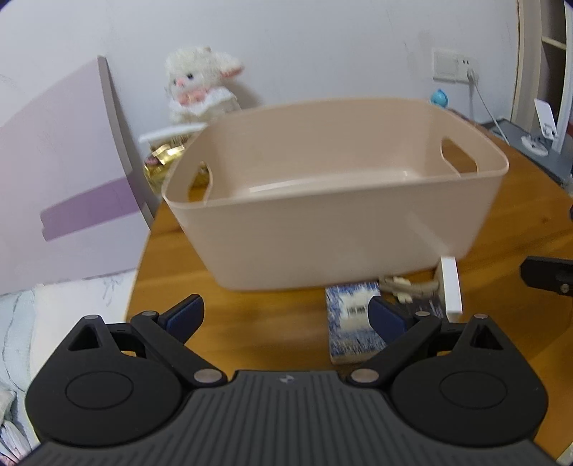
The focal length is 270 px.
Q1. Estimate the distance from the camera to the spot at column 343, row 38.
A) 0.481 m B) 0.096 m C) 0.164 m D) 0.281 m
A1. A

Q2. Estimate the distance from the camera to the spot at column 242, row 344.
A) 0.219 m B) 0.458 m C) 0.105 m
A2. A

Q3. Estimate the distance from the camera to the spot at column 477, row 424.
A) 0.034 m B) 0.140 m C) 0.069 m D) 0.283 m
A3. A

